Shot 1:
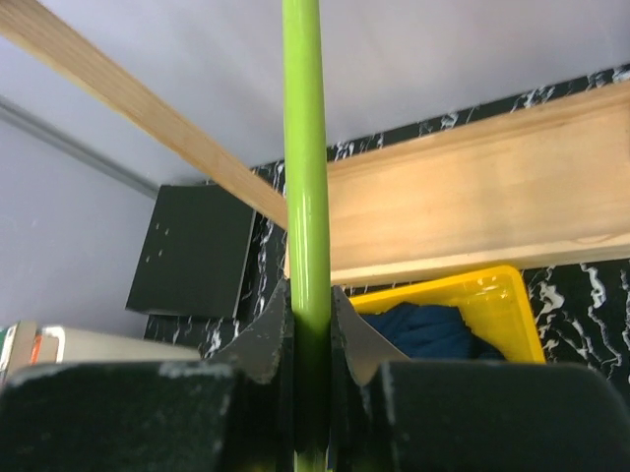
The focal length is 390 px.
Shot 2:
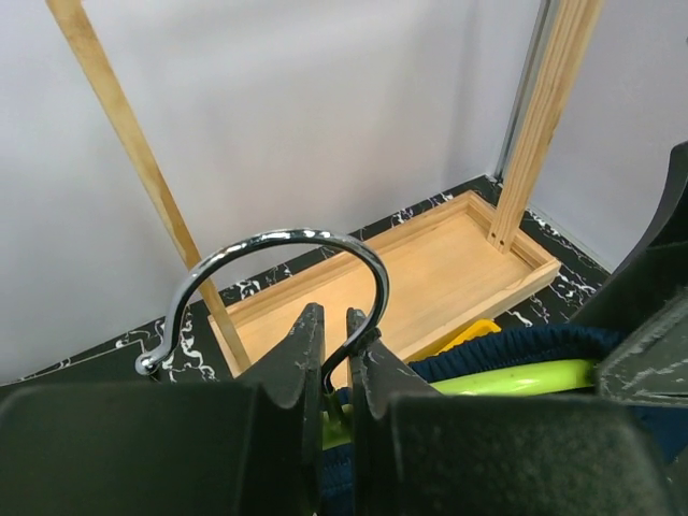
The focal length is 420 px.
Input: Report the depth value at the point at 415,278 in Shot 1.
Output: approx. 60.2 centimeters
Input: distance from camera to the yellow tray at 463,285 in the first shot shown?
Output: approx. 53.5 centimeters
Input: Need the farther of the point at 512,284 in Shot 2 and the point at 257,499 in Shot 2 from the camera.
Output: the point at 512,284 in Shot 2
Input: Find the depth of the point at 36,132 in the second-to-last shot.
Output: approx. 80.1 centimeters
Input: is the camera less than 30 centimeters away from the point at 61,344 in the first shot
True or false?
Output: false
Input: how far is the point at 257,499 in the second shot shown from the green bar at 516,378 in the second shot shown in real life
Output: approx. 13.1 centimeters
